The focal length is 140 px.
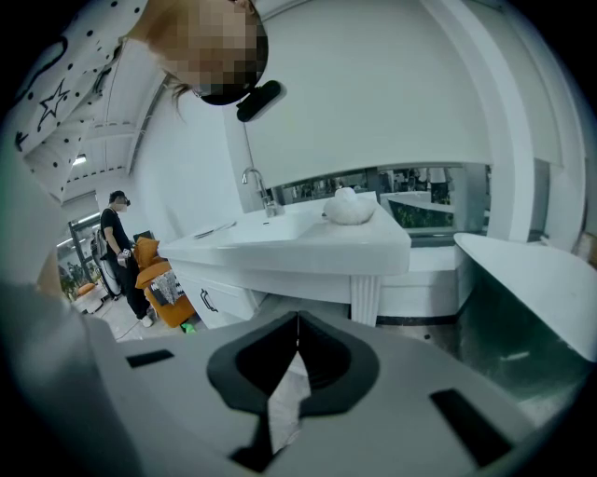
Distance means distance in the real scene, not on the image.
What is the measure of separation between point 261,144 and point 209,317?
1.110m

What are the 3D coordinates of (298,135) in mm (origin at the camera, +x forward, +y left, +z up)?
(712, 17, 626)

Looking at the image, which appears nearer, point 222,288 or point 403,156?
point 222,288

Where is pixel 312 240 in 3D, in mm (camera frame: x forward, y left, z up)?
(189, -15, 2)

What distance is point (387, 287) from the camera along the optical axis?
68.2cm

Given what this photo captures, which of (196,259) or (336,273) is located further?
(196,259)

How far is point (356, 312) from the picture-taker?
24.8 cm

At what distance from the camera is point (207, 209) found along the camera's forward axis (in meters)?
1.001

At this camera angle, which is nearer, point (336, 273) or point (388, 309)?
point (336, 273)

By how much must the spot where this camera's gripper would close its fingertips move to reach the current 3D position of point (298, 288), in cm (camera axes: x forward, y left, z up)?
(17.3, -0.1, -4.2)

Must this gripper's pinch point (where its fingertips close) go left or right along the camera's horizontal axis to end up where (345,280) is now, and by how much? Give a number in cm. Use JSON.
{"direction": "right", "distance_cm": 8.4}

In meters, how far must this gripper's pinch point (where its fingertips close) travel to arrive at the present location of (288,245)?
0.108

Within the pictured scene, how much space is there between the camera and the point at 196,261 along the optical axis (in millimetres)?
355

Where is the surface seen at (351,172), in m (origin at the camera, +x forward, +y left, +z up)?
(0.809, -0.317, 0.437)

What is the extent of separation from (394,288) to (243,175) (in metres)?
0.933

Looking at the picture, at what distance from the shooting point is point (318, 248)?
0.183m

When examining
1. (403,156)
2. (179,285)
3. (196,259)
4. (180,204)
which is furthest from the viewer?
(180,204)

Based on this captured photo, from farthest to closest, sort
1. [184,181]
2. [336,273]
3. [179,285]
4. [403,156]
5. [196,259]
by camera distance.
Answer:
[184,181], [179,285], [403,156], [196,259], [336,273]

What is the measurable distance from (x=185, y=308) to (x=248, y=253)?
45.43 inches

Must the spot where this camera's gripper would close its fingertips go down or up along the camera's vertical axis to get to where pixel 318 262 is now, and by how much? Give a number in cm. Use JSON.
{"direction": "up", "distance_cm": 2.5}

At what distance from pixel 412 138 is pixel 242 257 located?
896mm

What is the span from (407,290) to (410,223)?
0.856 meters

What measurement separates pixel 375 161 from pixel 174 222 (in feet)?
6.743

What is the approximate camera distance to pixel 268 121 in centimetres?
73.3

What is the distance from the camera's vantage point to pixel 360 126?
57.5 cm

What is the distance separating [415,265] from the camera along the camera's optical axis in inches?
24.63

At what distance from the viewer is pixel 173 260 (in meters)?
0.564
